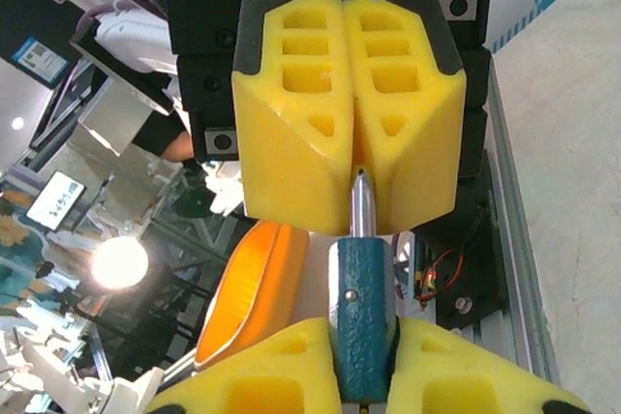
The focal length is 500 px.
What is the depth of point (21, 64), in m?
0.784
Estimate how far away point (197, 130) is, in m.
0.171
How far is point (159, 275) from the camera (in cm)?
316.3
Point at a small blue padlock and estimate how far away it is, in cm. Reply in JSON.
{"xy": [360, 317], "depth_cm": 7.6}
